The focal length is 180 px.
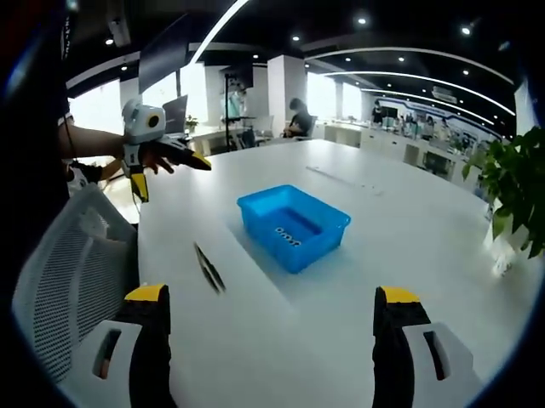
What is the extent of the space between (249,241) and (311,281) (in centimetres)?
12.7

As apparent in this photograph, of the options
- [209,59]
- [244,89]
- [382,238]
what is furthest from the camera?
[209,59]

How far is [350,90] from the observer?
13.848 feet

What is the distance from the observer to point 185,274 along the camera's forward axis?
23.3 centimetres

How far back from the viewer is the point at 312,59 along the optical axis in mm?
3365

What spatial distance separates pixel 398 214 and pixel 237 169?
547mm

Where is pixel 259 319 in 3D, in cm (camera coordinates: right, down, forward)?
(-1.8, 12.8, 17.9)

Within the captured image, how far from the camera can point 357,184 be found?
51.0 centimetres

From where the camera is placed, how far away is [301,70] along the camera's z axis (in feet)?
10.97

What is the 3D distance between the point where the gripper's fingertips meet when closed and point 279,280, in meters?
0.11

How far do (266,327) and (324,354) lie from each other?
7.2 centimetres

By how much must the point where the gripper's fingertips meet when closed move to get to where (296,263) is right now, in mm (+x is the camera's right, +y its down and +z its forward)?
(25, 12, 102)

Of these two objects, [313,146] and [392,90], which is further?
[392,90]

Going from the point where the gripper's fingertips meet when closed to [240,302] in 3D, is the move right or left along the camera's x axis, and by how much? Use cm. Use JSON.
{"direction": "left", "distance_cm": 4.6}

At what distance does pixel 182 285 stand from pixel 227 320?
0.290 ft

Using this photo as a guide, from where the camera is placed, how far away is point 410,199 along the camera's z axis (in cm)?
42.8

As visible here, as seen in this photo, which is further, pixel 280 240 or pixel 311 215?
pixel 311 215

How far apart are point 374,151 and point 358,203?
2336 mm

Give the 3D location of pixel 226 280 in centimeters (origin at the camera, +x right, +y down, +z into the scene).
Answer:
(-6.6, 10.1, 22.9)

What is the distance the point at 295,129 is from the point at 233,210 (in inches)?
86.66

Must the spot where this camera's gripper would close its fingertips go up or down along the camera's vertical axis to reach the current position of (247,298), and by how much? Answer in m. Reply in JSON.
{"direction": "down", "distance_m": 0.052}

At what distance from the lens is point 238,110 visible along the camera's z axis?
72.23 inches

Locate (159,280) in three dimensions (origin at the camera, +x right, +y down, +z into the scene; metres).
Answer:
(-0.174, 0.110, 0.218)

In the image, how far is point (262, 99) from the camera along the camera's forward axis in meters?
3.71

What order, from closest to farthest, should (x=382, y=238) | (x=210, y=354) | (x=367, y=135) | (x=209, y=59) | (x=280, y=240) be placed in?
(x=210, y=354), (x=280, y=240), (x=382, y=238), (x=367, y=135), (x=209, y=59)

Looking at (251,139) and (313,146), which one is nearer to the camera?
(313,146)

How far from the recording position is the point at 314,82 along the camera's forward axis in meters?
3.74
